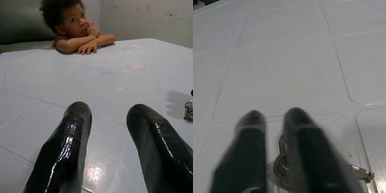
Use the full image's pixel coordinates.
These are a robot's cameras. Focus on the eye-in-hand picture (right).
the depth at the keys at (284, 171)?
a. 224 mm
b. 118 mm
b. 118 mm

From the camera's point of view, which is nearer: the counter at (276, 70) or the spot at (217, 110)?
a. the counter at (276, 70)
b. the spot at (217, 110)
b. the spot at (217, 110)

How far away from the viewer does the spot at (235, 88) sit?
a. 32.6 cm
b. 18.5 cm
b. 18.5 cm

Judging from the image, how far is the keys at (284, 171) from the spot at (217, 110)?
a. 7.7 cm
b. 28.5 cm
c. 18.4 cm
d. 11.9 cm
a. 7.7 cm

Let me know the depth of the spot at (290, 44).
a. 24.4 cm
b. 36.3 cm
a. 24.4 cm

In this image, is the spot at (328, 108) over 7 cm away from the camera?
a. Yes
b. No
a. Yes

